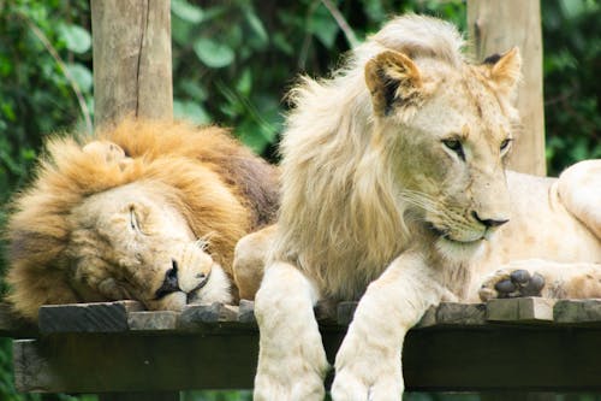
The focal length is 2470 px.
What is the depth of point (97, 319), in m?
7.660
